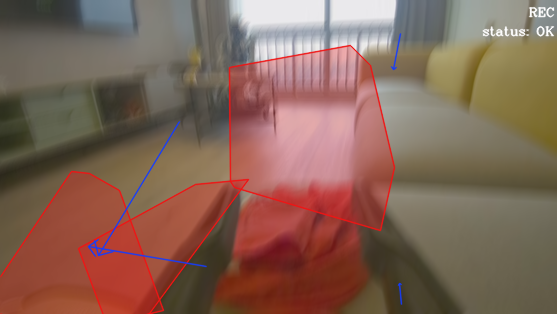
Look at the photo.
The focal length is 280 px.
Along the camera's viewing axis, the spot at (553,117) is 2.7 feet out.
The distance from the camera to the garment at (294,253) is 0.9 feet.
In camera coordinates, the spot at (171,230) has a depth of 3.8 feet.
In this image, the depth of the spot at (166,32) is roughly 10.6 feet.
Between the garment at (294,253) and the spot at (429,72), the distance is 8.8 feet.
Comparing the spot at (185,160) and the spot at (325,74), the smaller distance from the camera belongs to the spot at (185,160).
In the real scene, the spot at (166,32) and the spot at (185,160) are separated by 6.7 feet, point to point.
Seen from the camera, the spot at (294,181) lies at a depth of 5.0 feet.
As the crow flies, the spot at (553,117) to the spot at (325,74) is 11.3 feet.
